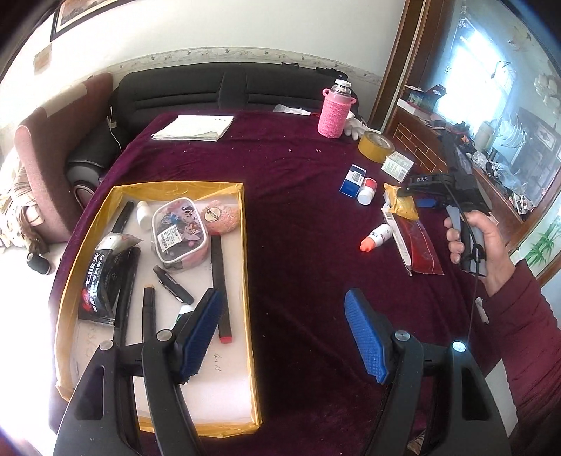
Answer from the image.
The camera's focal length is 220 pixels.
Of the spot at pixel 352,200 and the spot at pixel 410,282, the camera is farther from the spot at pixel 352,200.
The segment joining the spot at pixel 296,136 and the spot at pixel 410,282 has a length of 459mm.
The front-to-back separation from the spot at pixel 402,348 back to the spot at pixel 169,278 is 159mm.
Of the spot at pixel 307,212 and the spot at pixel 296,136, the one nearer the lens is the spot at pixel 307,212.
The distance of the spot at pixel 122,172 from the spot at pixel 169,278 is about 278mm.
